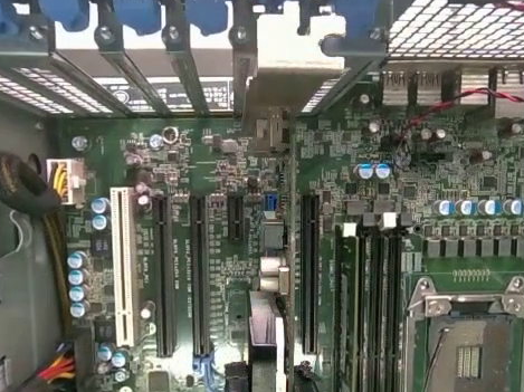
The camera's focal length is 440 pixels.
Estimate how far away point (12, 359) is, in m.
0.201
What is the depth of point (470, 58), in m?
0.204
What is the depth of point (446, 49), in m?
0.191
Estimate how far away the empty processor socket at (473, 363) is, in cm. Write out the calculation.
Physical size ≈ 5.2 cm
Endpoints: (436, 363), (520, 363)
Apparent size = 520 - 436 = 84 px
Distance from the camera = focal length × physical size / apparent size = 440 × 5.2 / 84 = 27.2 cm
